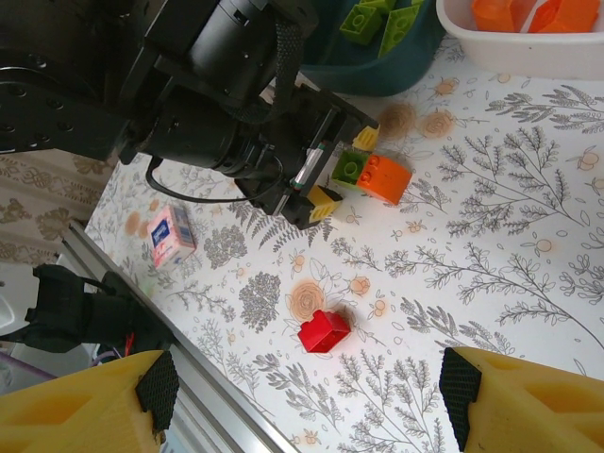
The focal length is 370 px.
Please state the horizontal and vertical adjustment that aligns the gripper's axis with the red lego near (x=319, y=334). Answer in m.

Right 0.012 meters / down 0.138 meters

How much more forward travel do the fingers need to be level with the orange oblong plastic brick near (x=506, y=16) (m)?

Around 0.265 meters

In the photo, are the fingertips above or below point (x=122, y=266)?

Below

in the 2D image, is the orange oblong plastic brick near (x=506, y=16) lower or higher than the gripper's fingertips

Higher

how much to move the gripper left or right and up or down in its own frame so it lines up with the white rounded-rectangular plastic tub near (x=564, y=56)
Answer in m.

Right 0.177 meters / up 0.072 meters

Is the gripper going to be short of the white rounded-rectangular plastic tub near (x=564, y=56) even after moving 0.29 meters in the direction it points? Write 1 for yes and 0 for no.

0

